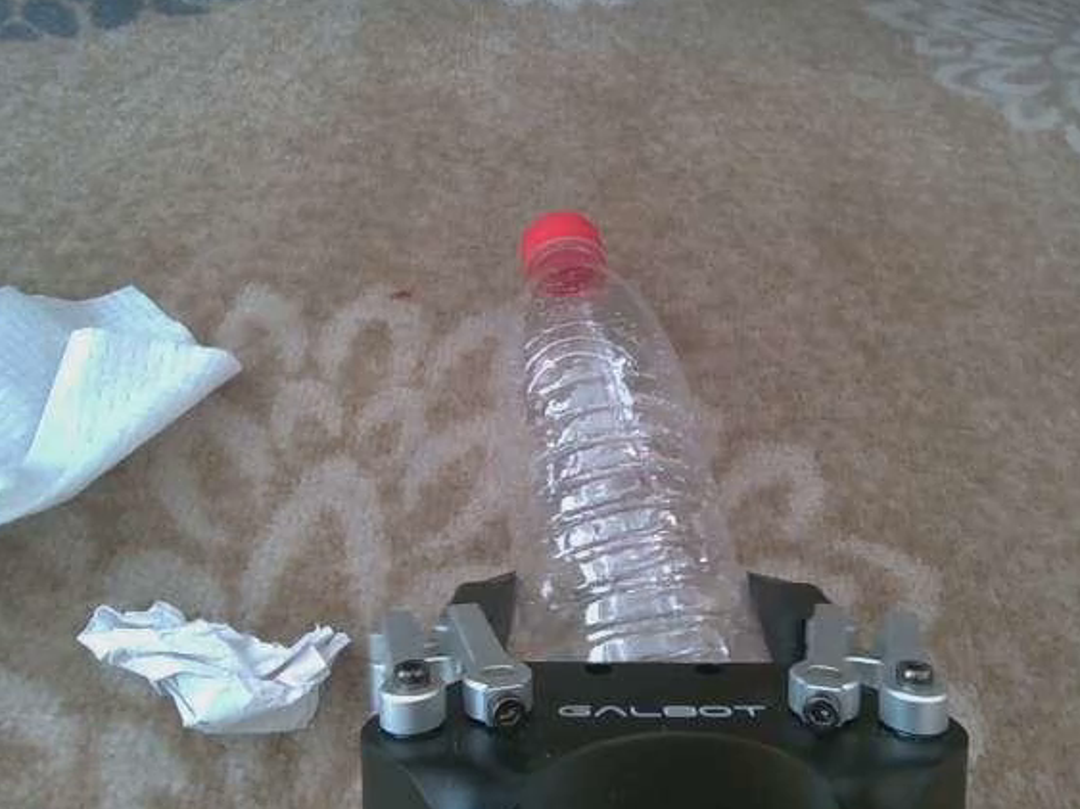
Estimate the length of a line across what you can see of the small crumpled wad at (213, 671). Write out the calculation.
Physical size ~ 5.6 cm
Opposite edges: (90, 653), (318, 687)
Apparent size = sqrt((318 - 90)**2 + (687 - 653)**2) = 231 px
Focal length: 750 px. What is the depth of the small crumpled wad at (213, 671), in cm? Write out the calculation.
Distance = focal length * physical size / apparent size = 750 * 5.6 / 231 = 18.2 cm
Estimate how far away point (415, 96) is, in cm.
40.6
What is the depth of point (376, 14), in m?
0.46
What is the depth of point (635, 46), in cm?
47.5
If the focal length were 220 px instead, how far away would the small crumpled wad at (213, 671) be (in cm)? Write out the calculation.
Distance = focal length * physical size / apparent size = 220 * 5.6 / 231 = 5.3 cm
